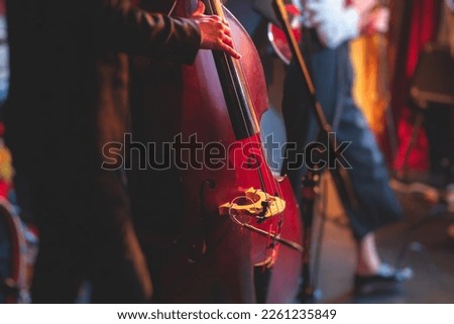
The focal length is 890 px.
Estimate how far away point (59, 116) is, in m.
2.486
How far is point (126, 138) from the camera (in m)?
2.513
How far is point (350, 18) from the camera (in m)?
2.975
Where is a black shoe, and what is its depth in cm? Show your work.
Pixel: (381, 281)
Edges: (355, 288), (412, 273)
Span in pixels = √((412 - 355)² + (288 - 273)²) = 59 px
Real span ≈ 26.0 cm
Distance = focal length × real span / span in pixels = 890 × 26.0 / 59 = 392.2 cm
